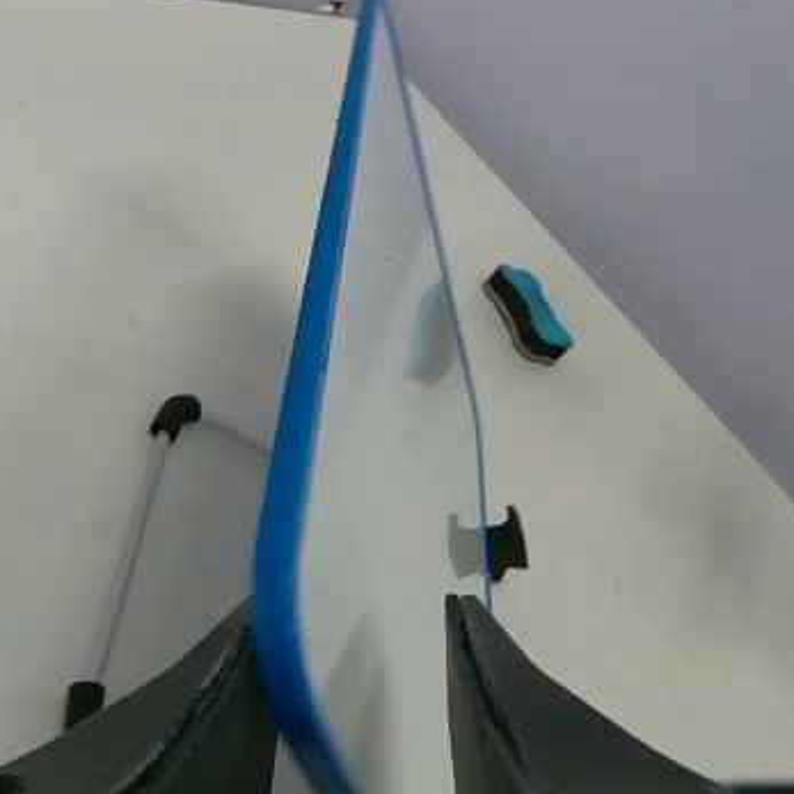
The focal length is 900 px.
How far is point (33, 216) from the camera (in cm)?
37.2
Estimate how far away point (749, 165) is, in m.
0.723
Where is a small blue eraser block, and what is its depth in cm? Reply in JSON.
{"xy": [536, 332], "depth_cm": 57.8}
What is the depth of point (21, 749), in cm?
24.5
